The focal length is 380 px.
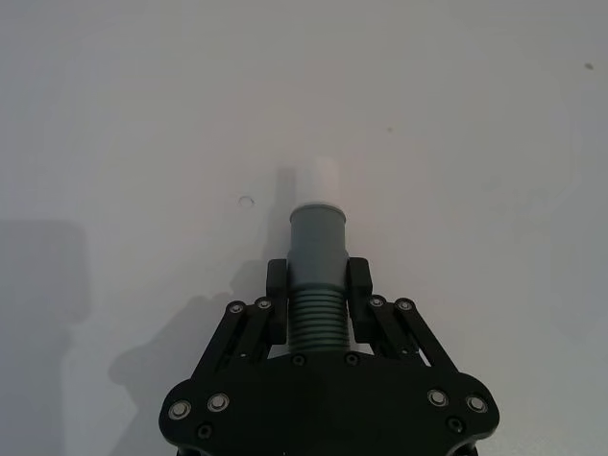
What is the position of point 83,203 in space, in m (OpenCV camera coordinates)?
(-0.109, -0.012, 0.184)

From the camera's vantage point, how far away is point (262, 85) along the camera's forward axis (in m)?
0.23

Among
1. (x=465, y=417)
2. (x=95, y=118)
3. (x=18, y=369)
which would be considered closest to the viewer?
(x=465, y=417)

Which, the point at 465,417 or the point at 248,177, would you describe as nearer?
the point at 465,417

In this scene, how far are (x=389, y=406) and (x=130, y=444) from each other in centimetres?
11.0

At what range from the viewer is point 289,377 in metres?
0.10

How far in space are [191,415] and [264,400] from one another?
1.8 centimetres

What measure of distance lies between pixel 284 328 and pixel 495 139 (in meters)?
0.17

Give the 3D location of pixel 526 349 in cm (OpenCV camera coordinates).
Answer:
(10.2, 5.6, 17.1)

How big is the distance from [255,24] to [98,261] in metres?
0.17

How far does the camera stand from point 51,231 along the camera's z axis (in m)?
0.18

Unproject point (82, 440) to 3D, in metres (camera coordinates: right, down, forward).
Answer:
(-0.085, 0.081, 0.143)

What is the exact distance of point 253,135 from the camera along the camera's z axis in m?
0.21

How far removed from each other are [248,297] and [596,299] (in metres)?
0.17

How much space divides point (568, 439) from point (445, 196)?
12.0cm

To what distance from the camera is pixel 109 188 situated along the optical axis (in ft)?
0.62

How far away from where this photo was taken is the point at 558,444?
0.509 feet

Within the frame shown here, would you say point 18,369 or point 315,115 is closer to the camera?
point 18,369

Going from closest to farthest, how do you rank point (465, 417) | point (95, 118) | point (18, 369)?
1. point (465, 417)
2. point (18, 369)
3. point (95, 118)

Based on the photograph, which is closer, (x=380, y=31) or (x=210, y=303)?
(x=210, y=303)

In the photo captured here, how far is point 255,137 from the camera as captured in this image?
21.0cm

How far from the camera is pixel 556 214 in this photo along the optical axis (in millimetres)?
200

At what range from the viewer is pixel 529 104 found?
227mm
